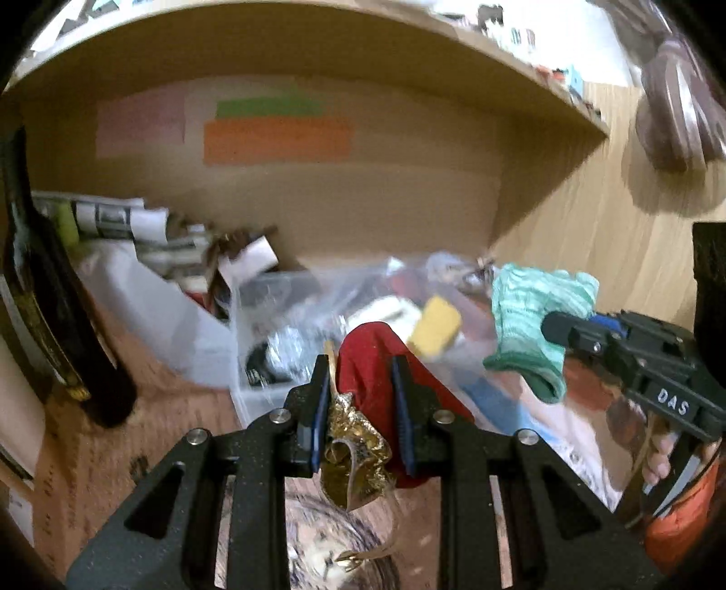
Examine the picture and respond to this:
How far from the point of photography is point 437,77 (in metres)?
0.26

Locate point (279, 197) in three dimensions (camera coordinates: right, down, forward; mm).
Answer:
(-118, -136, 366)

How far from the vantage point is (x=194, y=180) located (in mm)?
306

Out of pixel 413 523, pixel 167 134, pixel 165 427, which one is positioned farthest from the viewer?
pixel 167 134

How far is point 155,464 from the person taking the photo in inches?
6.12

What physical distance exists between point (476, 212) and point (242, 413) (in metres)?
0.51

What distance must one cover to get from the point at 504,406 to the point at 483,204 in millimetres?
390

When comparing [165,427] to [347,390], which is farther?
[165,427]

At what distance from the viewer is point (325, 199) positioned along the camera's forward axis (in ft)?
1.29

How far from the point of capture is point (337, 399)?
9.9 centimetres

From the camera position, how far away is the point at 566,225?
0.36 m

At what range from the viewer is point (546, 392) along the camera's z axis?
0.411ft

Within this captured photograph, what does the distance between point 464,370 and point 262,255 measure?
0.876ft

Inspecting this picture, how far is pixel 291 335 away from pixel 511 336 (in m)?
0.17

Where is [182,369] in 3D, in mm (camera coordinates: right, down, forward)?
(-190, 80, 241)

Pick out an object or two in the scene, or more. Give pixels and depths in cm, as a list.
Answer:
- red pouch [372, 359]: 11.6 cm

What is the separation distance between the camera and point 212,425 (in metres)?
0.21

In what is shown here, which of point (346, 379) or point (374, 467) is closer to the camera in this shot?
point (374, 467)
